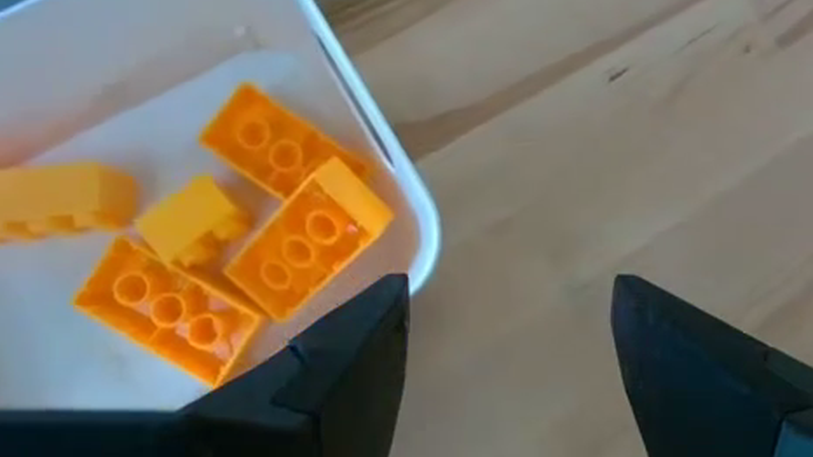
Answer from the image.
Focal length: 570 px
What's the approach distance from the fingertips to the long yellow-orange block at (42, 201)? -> 10.0 centimetres or so.
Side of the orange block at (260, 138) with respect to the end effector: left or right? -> From what I can see, left.
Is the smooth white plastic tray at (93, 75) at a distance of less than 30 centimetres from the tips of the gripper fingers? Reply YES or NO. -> YES
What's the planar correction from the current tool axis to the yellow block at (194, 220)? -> To line the gripper up with the yellow block at (194, 220) in its own frame, it should move 11.4 centimetres left and 2.2 centimetres down.
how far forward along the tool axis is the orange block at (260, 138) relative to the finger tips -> 12.8 centimetres from the fingertips.
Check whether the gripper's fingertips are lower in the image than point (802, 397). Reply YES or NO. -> NO.
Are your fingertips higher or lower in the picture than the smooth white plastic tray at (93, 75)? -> The fingertips are lower in the picture.
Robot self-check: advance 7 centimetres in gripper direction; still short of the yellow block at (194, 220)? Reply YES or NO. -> YES
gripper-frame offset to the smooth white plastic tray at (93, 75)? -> It's 15.8 centimetres left, 2.8 centimetres up and 12.6 centimetres forward in the gripper's frame.
